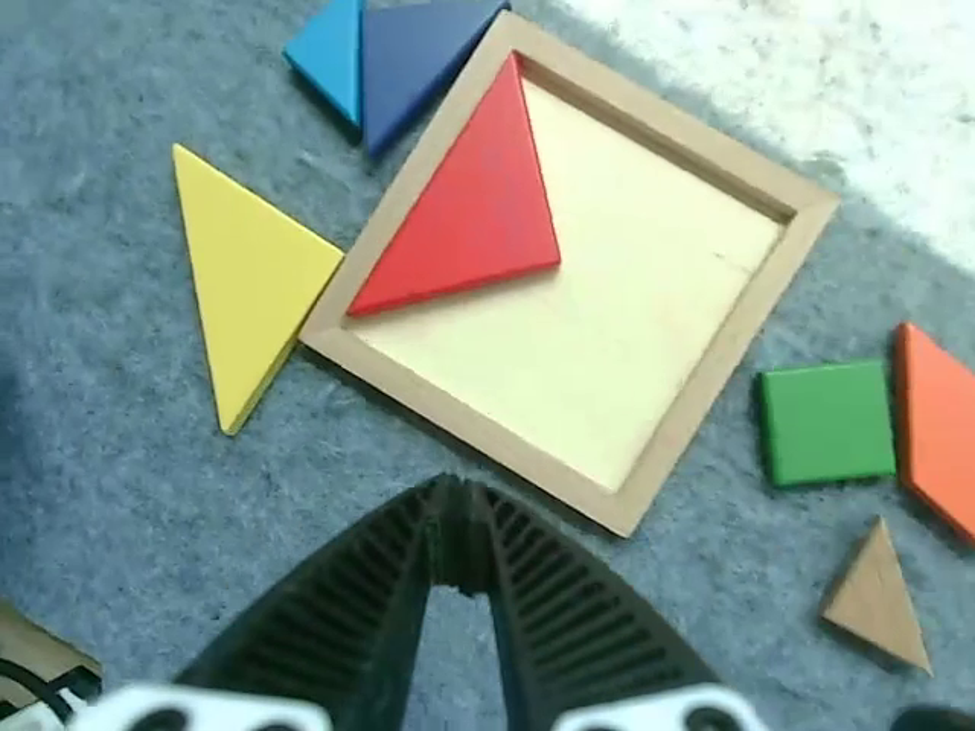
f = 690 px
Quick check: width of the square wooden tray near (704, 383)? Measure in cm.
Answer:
roughly 12.3 centimeters
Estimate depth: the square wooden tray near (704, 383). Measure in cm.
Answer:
roughly 21.2 centimeters
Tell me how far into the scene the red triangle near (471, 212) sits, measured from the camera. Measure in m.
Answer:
roughly 0.221 meters
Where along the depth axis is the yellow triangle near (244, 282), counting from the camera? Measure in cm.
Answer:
roughly 22.4 centimeters
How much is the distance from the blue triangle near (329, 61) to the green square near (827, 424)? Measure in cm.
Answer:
roughly 19.4 centimeters
